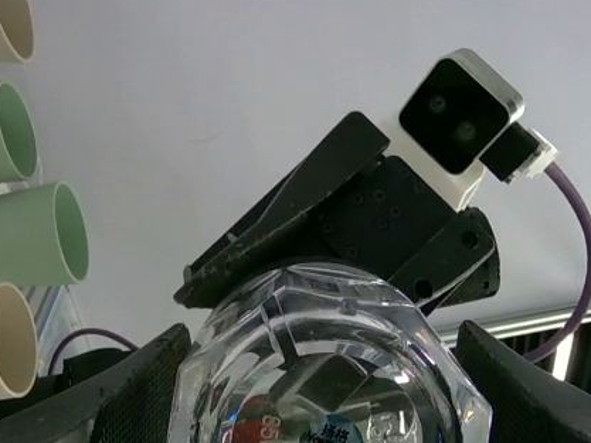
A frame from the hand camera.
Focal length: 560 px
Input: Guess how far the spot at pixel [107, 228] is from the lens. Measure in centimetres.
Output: 81.4
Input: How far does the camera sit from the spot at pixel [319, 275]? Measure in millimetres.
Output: 116
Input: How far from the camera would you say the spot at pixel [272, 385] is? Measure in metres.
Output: 0.099
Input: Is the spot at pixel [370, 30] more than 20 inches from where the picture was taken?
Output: yes
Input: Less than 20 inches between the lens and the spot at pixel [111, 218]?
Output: no
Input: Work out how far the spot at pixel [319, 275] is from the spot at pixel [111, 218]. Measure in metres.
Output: 0.742
